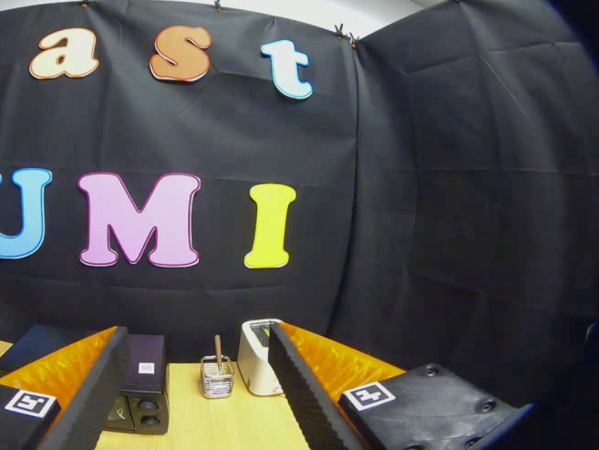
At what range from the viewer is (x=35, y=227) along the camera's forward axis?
0.576 m

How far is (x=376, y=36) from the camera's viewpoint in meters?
0.985

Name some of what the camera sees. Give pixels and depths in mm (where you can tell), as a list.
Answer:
- small wire basket [217,377]
- white appliance [258,358]: 618 mm
- black toaster oven [140,395]: 375 mm
- dark flat box [40,343]

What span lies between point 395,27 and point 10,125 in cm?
148.1

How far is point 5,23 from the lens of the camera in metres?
0.348

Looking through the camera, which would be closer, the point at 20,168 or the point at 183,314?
the point at 20,168

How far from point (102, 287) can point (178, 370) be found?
37.9cm

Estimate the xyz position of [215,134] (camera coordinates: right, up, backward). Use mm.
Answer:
(-237, 305, -802)

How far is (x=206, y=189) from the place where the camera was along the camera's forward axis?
2.664 ft

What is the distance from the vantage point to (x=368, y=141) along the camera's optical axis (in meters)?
1.072

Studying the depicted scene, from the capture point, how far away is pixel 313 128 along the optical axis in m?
0.975

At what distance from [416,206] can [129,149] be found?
3.111ft

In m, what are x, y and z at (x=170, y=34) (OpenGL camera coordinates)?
(-0.354, 0.700, -0.677)

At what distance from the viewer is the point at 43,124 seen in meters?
0.541

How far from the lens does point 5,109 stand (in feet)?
1.497

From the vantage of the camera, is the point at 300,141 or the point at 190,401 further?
the point at 300,141

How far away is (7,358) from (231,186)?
80.2cm
